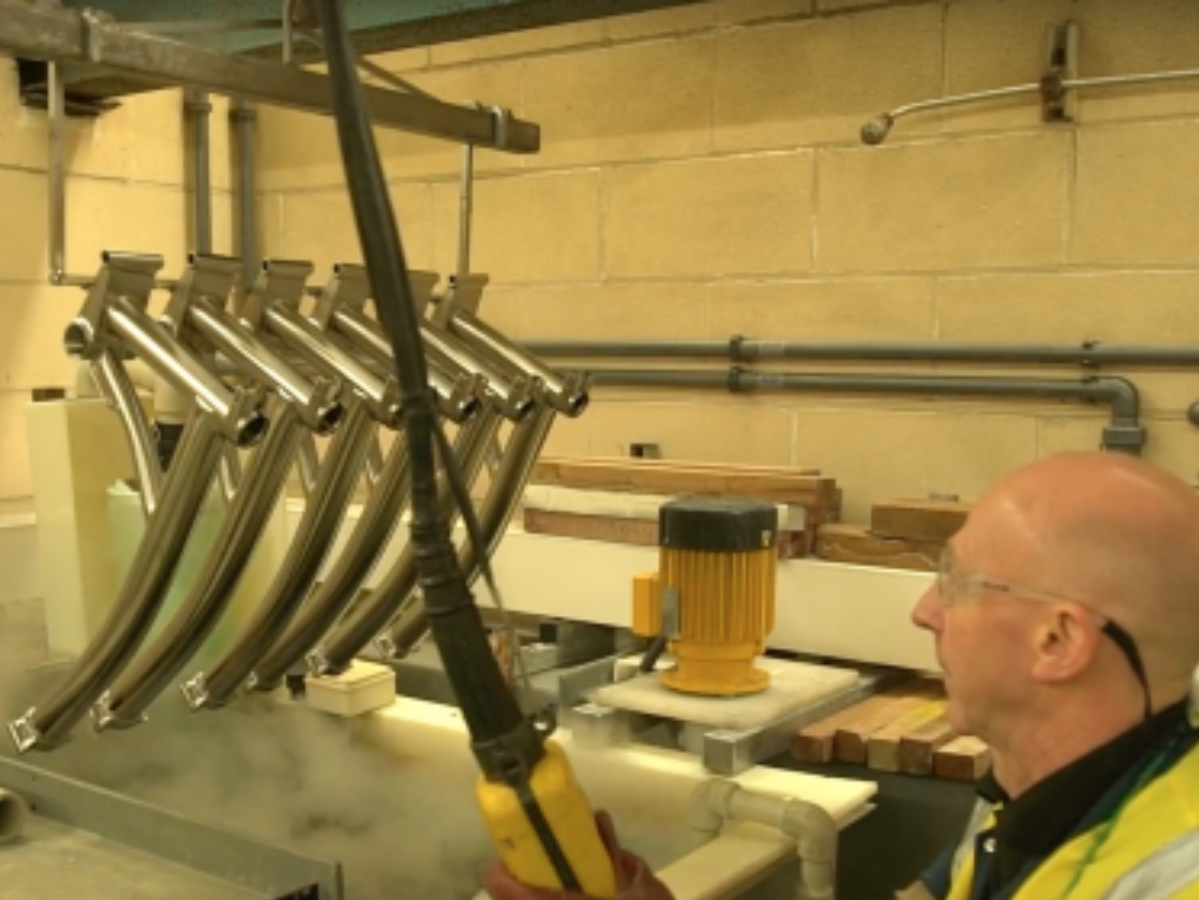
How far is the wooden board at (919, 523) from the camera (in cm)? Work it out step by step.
Endpoints: (869, 515), (964, 522)
Physical size: about 14.0 cm
Size in pixels = sqrt((964 - 869)^2 + (522 - 515)^2) = 95 px
Focal length: about 1260 px
Distance = focal length * physical size / size in pixels = 1260 * 14.0 / 95 = 185.7 cm
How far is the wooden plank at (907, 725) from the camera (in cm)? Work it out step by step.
Endpoints: (933, 699), (873, 769)
Physical size: about 11.8 cm
Size in pixels = sqrt((933 - 873)^2 + (769 - 699)^2) = 92 px
Distance = focal length * physical size / size in pixels = 1260 * 11.8 / 92 = 161.6 cm
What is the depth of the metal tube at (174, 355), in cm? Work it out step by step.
Endpoints: (108, 305), (228, 416)
Physical size: about 13.8 cm
Size in pixels = sqrt((228 - 108)^2 + (416 - 305)^2) = 163 px
Distance = focal length * physical size / size in pixels = 1260 * 13.8 / 163 = 106.7 cm
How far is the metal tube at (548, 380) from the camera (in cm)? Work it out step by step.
Endpoints: (446, 325), (587, 403)
Physical size: about 15.1 cm
Size in pixels = sqrt((587 - 446)^2 + (403 - 325)^2) = 161 px
Distance = focal length * physical size / size in pixels = 1260 * 15.1 / 161 = 118.2 cm
